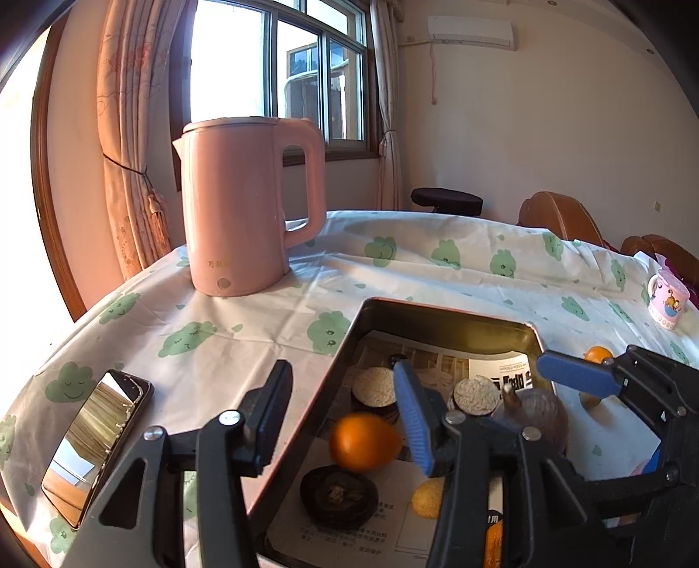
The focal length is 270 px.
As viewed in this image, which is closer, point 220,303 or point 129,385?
point 129,385

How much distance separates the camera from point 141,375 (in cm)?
19.3

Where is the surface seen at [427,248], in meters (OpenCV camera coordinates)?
(0.124, -0.073, 0.368)

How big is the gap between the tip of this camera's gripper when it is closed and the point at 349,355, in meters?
0.07

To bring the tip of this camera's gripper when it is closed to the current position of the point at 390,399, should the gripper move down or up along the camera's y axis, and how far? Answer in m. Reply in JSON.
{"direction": "down", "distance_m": 0.025}

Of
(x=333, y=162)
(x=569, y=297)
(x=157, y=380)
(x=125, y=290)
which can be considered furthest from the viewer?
(x=333, y=162)

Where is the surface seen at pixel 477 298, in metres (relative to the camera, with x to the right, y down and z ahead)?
(0.156, -0.001, 0.281)

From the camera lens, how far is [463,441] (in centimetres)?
6.4

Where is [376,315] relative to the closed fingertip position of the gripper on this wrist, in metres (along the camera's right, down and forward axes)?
(0.030, -0.021, 0.097)

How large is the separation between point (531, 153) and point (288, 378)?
8.607 feet

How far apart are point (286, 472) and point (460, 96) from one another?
2.71m

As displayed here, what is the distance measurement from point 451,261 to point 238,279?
291 millimetres

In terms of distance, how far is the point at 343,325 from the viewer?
0.848ft

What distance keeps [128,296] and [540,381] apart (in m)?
0.43

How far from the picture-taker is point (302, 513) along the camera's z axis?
111 mm

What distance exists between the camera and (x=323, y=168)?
304mm

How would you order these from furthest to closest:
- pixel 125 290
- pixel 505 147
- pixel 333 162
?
pixel 505 147
pixel 333 162
pixel 125 290

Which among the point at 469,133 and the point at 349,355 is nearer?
the point at 349,355

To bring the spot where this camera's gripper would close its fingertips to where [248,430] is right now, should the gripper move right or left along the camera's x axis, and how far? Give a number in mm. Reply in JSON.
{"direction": "left", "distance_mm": 28}

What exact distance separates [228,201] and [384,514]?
310 millimetres

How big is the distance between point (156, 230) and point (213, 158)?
0.63 meters

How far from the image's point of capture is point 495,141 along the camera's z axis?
5.803 ft

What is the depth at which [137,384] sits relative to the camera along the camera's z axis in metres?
0.17

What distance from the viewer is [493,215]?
211.5 cm

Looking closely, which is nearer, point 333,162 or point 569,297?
point 569,297

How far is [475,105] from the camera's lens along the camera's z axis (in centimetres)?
167.8

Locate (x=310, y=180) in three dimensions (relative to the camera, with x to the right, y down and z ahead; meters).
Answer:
(-0.038, -0.146, 0.306)
